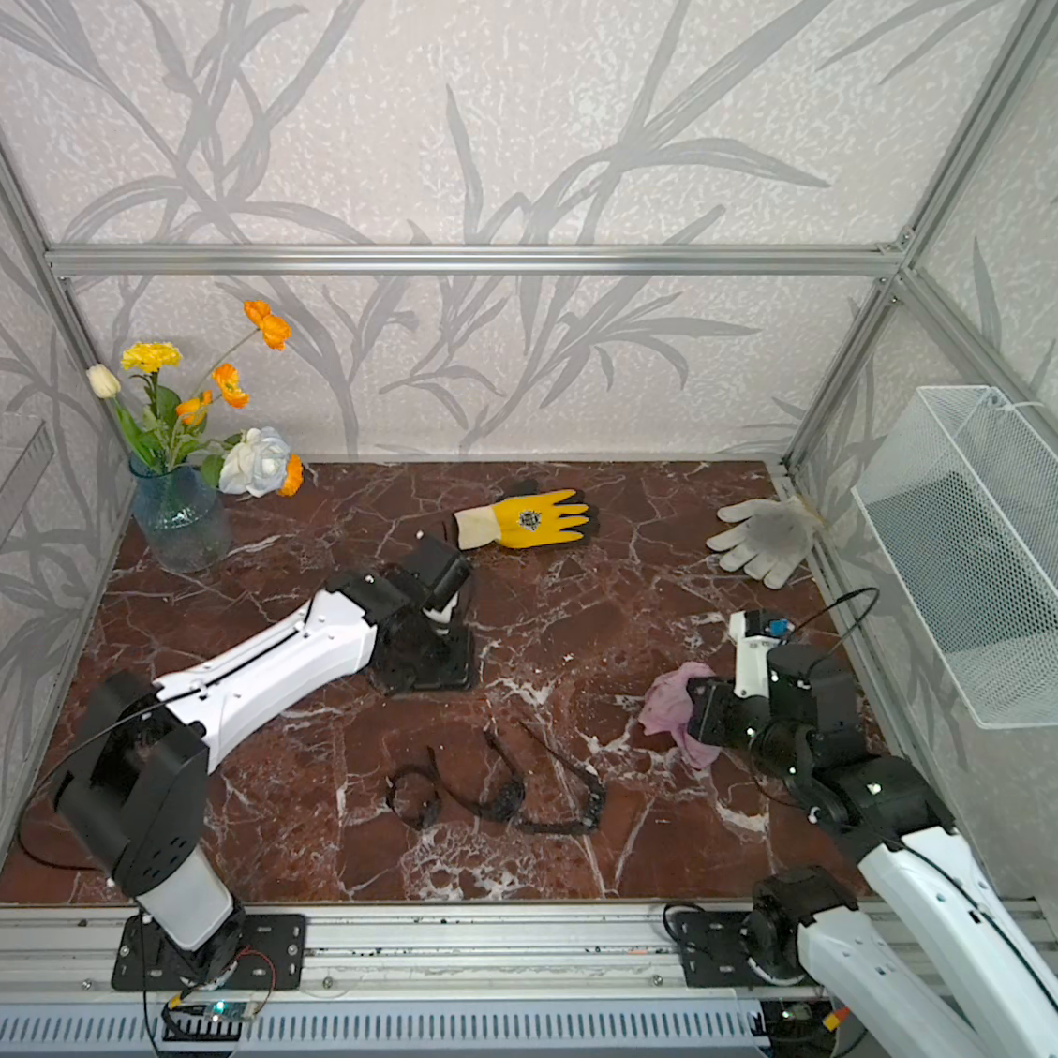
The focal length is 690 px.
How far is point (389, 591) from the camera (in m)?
0.620
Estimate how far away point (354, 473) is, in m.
1.222
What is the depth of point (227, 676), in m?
0.496
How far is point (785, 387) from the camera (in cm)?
116.6
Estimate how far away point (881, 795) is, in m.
0.535
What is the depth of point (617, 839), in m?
0.831
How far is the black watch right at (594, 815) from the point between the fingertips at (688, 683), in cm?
18.9
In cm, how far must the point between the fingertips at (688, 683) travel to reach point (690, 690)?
1.4
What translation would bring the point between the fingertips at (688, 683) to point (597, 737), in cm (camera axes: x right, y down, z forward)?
-8.1, 9.7, 10.8
